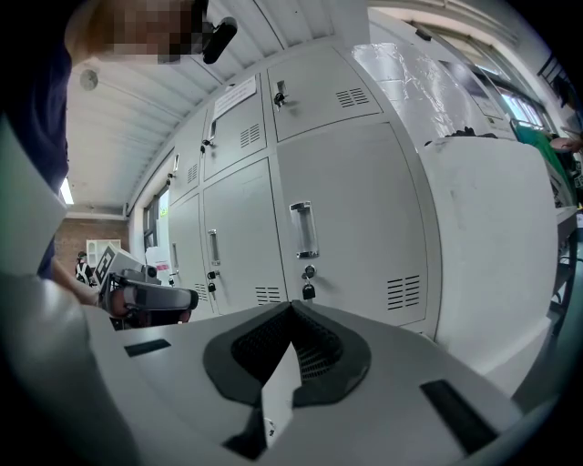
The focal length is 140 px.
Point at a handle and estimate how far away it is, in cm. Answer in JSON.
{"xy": [302, 230], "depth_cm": 25.4}
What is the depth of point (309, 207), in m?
0.253
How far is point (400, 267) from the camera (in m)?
0.200
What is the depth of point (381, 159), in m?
0.214
